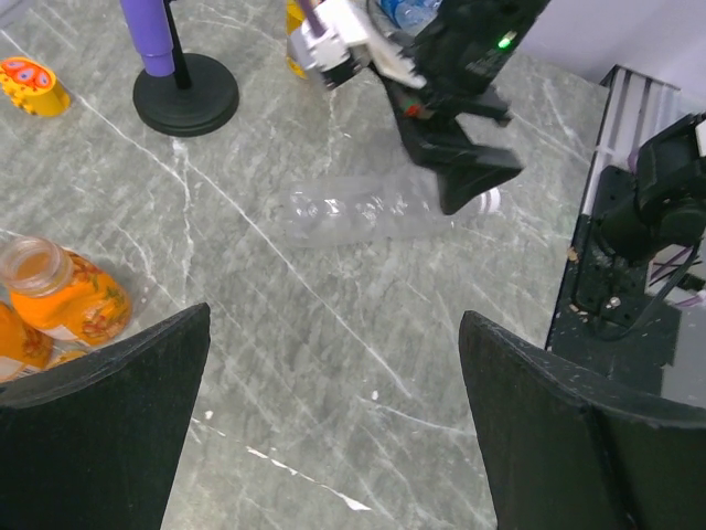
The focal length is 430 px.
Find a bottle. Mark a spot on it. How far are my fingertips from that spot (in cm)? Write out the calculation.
Where the fingertips would meet: at (334, 319), depth: about 14.9 cm
Bottle: at (62, 295), depth: about 30.1 cm
Ahead = object depth - fingertip depth = 30.1 - 14.9 = 15.2 cm
Right of the fingertips: about -19.7 cm
Down from the fingertips: about 0.2 cm
Straight-line distance = sqrt(ahead^2 + right^2 + down^2) = sqrt(15.2^2 + (-19.7)^2 + 0.2^2) = 24.9 cm
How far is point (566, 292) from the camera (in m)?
0.447
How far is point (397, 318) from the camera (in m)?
0.416
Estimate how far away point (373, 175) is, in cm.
48.1
